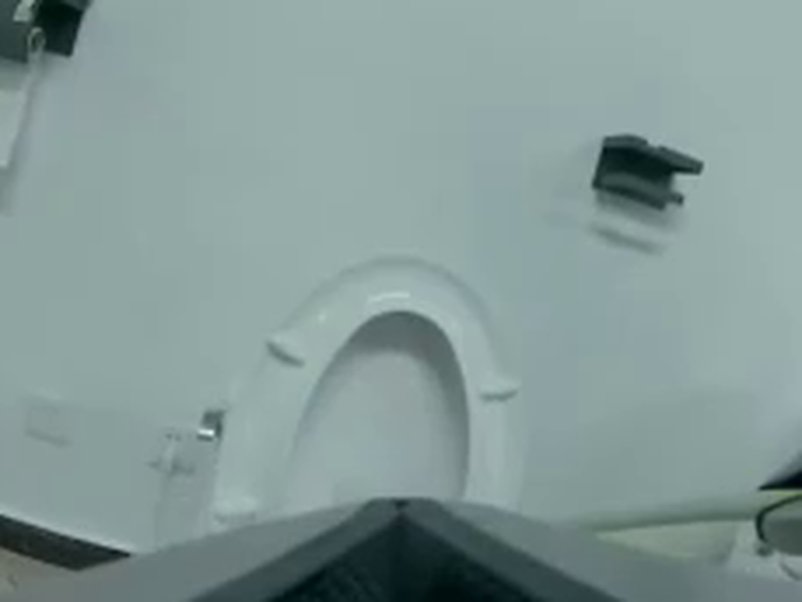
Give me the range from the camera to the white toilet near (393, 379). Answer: About 642 millimetres.
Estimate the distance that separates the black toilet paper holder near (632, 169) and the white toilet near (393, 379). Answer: About 605 millimetres.
